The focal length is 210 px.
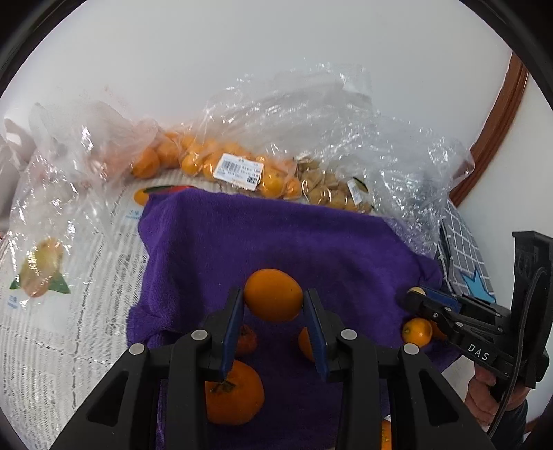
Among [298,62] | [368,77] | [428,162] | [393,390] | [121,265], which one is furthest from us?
[368,77]

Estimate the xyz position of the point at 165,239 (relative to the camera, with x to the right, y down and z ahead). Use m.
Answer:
(-0.079, 0.000, 0.139)

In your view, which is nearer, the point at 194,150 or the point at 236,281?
the point at 236,281

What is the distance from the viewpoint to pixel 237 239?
7.82 inches

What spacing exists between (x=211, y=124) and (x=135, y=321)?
0.839 ft

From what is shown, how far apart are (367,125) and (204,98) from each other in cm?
24.9

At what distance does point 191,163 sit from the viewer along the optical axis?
24.9 centimetres

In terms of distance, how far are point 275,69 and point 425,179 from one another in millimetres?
278

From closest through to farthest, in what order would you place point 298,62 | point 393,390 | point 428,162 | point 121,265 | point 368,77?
point 393,390 → point 121,265 → point 428,162 → point 298,62 → point 368,77

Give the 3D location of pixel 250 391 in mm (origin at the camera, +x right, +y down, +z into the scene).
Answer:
(-12, 78, 90)

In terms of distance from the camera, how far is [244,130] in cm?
26.6

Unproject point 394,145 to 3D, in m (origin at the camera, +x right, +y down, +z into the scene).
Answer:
(0.179, -0.140, 0.257)

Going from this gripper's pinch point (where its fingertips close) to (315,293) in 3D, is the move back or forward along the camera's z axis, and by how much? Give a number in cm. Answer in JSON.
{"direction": "back", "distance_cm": 2.2}

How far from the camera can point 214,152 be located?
25.7 centimetres

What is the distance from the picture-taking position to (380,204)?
0.906ft

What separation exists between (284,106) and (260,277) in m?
0.268

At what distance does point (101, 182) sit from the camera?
0.158 metres

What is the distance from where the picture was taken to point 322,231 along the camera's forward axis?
0.790 ft

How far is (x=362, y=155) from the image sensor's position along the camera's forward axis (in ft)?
0.915

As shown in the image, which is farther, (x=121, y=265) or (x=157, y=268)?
(x=121, y=265)

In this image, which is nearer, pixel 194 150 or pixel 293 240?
pixel 293 240

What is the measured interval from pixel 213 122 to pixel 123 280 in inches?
8.84

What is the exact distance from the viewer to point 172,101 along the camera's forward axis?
247mm

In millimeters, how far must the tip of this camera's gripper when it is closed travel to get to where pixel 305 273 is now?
77

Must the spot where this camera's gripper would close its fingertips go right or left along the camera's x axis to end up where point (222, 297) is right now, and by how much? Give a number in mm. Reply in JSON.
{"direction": "left", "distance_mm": 40}

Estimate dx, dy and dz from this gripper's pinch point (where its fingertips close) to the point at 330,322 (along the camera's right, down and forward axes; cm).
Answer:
(2.5, 0.1, -4.6)

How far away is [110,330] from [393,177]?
0.383 meters
